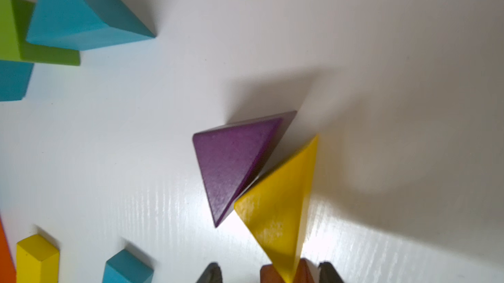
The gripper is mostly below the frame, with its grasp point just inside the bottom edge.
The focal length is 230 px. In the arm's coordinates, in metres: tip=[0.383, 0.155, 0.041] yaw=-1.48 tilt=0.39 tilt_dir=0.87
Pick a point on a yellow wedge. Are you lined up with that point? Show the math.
Yellow wedge: pixel (279, 208)
Going straight down, the gripper lands at: (270, 268)
Error right in the image: about 0.003 m
Error up in the image: about 0.027 m
Image right, in the arm's axes = (cos(yaw), sin(yaw)) = (cos(-1.48), sin(-1.48)) = (0.091, -0.996)
Image up, in the arm's axes = (-sin(yaw), cos(yaw)) = (0.996, 0.091)
Move = error right * image right + error up * image up = 0.003 * (0.091, -0.996) + 0.027 * (0.996, 0.091) = (0.027, -0.001) m
New position = tip + move = (0.383, 0.155) + (0.027, -0.001) = (0.410, 0.154) m
Distance to move = sqrt(0.027^2 + (-0.001)^2) = 0.027 m
Lined up (within 0.02 m)? 0.027 >= 0.02, so no
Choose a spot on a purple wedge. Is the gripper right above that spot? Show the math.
Purple wedge: pixel (234, 161)
Going straight down, the gripper lands at: (270, 268)
Error right in the image: about -0.016 m
Error up in the image: about 0.045 m
Image right, in the arm's axes = (cos(yaw), sin(yaw)) = (cos(-1.48), sin(-1.48)) = (0.091, -0.996)
Image up, in the arm's axes = (-sin(yaw), cos(yaw)) = (0.996, 0.091)
Move = error right * image right + error up * image up = -0.016 * (0.091, -0.996) + 0.045 * (0.996, 0.091) = (0.043, 0.020) m
New position = tip + move = (0.383, 0.155) + (0.043, 0.020) = (0.426, 0.175) m
Distance to move = sqrt(0.043^2 + 0.020^2) = 0.047 m
Lined up (within 0.02 m)? 0.047 >= 0.02, so no
